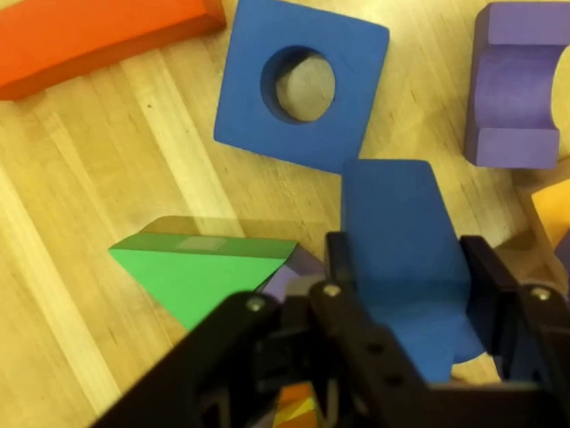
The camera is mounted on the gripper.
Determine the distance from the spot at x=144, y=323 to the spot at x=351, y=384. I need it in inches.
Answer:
approximately 10.8 inches
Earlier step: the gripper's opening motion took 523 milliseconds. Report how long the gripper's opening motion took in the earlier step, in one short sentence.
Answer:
The gripper's opening motion took 523 milliseconds.
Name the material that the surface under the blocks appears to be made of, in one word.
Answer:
Wood
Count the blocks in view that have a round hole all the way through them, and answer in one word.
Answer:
One
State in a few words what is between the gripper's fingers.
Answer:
A blue block
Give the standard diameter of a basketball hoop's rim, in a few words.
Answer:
18 inches (about 46 cm)
